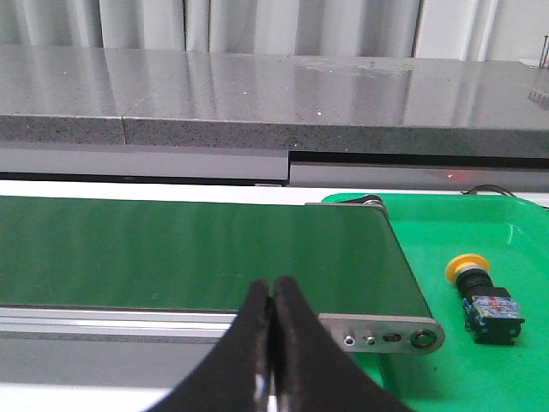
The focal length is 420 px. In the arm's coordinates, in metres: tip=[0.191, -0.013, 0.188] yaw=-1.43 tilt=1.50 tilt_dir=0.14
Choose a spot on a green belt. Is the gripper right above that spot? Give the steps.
Green belt: at (198, 252)
Spot straight below the gripper: below the picture
Error right in the picture: about -0.061 m
Error up in the picture: about 0.187 m
Picture right, in the arm's axes = (cos(yaw), sin(yaw)) = (cos(-1.43), sin(-1.43)) = (0.140, -0.990)
Picture up, in the arm's axes = (-sin(yaw), cos(yaw)) = (0.990, 0.140)
Move = error right * picture right + error up * picture up = -0.061 * (0.140, -0.990) + 0.187 * (0.990, 0.140) = (0.177, 0.087) m
Goal = tip + move = (0.191, -0.013) + (0.177, 0.087) = (0.368, 0.074) m
Distance to move = sqrt(0.177^2 + 0.087^2) = 0.197 m
Lined up (within 0.02 m)? 0.197 >= 0.02, so no
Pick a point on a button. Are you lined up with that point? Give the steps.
Button: at (482, 294)
Spot straight below the gripper: below the picture
Error right in the picture: about 0.166 m
Error up in the picture: about 0.191 m
Picture right, in the arm's axes = (cos(yaw), sin(yaw)) = (cos(-1.43), sin(-1.43)) = (0.140, -0.990)
Picture up, in the arm's axes = (-sin(yaw), cos(yaw)) = (0.990, 0.140)
Move = error right * picture right + error up * picture up = 0.166 * (0.140, -0.990) + 0.191 * (0.990, 0.140) = (0.212, -0.138) m
Goal = tip + move = (0.191, -0.013) + (0.212, -0.138) = (0.403, -0.151) m
Distance to move = sqrt(0.212^2 + (-0.138)^2) = 0.253 m
Lined up (within 0.02 m)? 0.253 >= 0.02, so no
